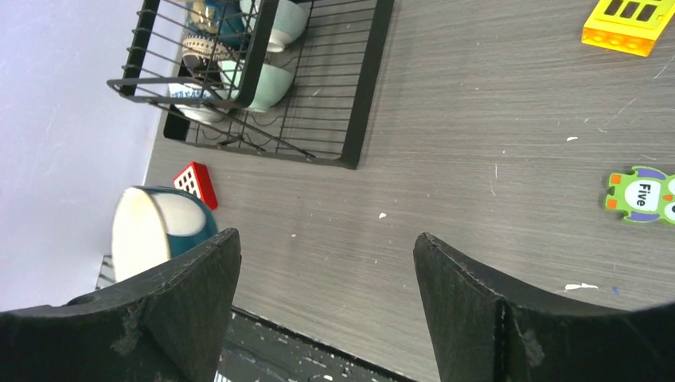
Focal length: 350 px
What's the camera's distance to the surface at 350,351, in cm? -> Approximately 46 centimeters
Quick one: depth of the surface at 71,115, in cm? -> Approximately 71 centimeters
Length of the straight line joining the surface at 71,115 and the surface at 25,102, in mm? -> Approximately 75 millimeters
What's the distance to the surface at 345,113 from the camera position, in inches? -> Approximately 21 inches
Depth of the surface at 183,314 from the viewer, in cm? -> Approximately 9 centimeters
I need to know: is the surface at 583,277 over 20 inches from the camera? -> No
